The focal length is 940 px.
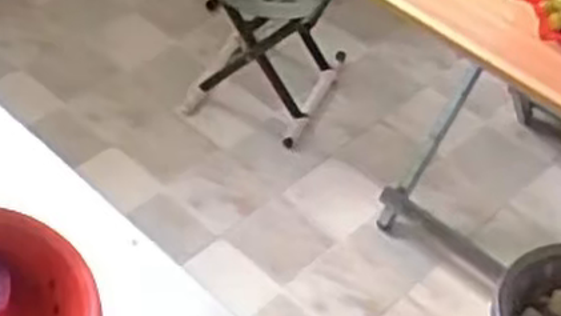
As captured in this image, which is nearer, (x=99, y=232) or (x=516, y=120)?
(x=99, y=232)

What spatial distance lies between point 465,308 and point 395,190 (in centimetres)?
26.3

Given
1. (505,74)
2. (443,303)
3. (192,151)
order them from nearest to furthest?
(505,74) → (443,303) → (192,151)

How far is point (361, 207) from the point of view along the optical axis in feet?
6.635

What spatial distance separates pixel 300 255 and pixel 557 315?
1.840ft

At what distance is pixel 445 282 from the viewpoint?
1.895 meters

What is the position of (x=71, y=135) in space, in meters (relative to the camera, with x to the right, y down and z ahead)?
(-0.476, -0.051, 2.116)

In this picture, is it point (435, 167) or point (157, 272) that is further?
point (435, 167)

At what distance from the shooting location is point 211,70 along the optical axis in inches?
86.01

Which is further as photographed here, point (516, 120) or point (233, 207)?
point (516, 120)

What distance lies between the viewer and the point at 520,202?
2.098 metres

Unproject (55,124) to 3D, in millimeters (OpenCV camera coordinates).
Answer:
(-514, -76, 2117)

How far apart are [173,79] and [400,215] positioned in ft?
2.085

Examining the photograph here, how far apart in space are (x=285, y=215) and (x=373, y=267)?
21.5 centimetres

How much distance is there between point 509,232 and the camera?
2032 mm

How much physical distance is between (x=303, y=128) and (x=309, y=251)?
31.9cm

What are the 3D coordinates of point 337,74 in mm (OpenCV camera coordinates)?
(138, -203, 2278)

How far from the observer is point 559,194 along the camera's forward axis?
2.083m

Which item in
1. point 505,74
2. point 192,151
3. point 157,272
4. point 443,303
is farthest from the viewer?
point 192,151

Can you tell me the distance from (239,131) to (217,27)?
1.017 feet

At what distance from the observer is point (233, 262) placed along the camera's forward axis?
6.217 feet

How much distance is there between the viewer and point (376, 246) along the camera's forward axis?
6.466 ft

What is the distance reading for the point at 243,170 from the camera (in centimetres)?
204.9
